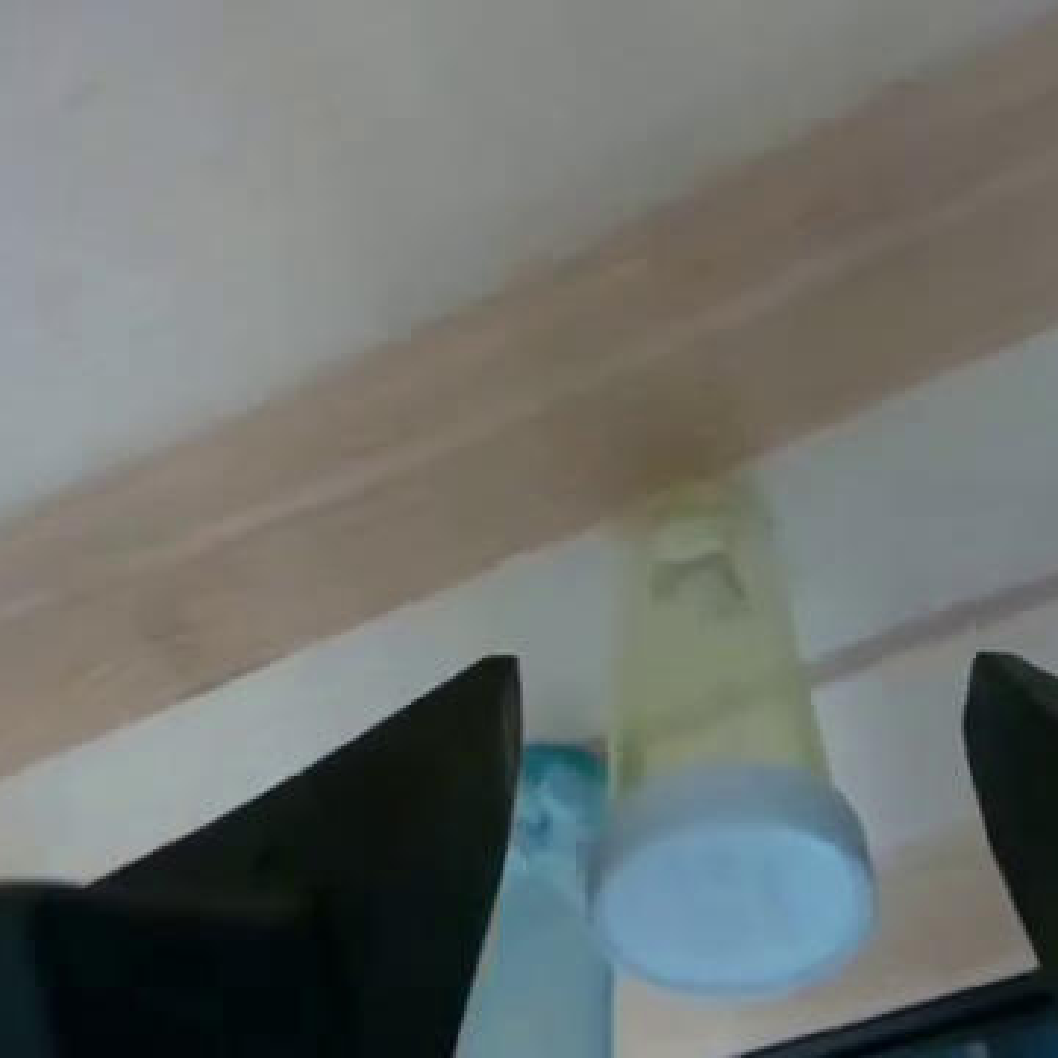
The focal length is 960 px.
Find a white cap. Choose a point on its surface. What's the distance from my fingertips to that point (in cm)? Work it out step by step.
Where the fingertips would meet: at (755, 691), depth: about 10.9 cm
White cap: at (727, 856), depth: about 8.3 cm
Ahead = object depth - fingertip depth = 8.3 - 10.9 = -2.6 cm
Right of the fingertips: about -0.5 cm
Down from the fingertips: about 1.0 cm
Straight-line distance = sqrt(ahead^2 + right^2 + down^2) = sqrt((-2.6)^2 + (-0.5)^2 + 1.0^2) = 2.8 cm
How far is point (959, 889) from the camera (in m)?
0.199
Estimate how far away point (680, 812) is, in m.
0.083
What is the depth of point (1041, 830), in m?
0.087
